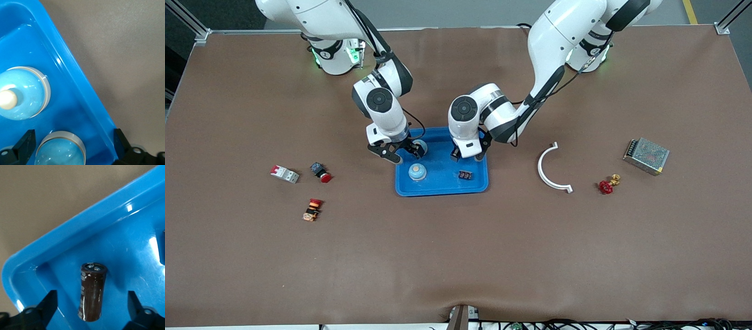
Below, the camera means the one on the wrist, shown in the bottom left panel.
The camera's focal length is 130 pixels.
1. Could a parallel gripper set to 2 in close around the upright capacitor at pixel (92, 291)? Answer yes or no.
yes
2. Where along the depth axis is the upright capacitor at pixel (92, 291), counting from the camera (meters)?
0.137 m
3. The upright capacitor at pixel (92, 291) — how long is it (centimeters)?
6.6 cm
